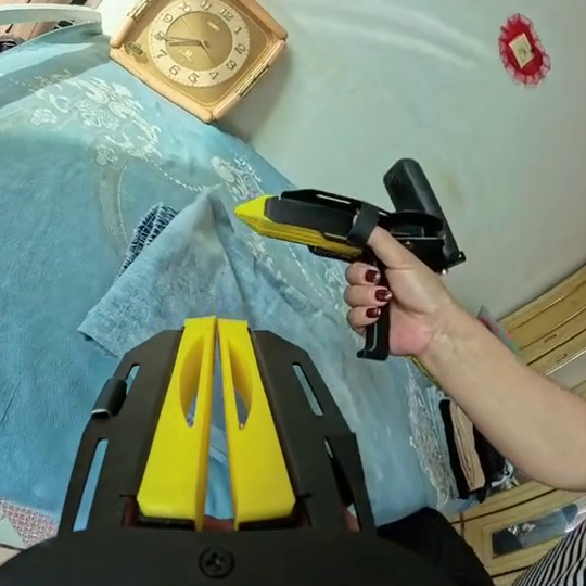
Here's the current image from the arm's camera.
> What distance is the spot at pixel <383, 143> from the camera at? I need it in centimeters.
126.4
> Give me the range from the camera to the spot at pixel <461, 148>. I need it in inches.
51.0
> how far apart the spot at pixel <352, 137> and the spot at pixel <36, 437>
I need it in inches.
55.0
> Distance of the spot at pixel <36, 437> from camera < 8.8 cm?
No
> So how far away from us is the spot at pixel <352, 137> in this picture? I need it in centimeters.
123.2
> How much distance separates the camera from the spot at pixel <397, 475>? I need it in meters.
0.652
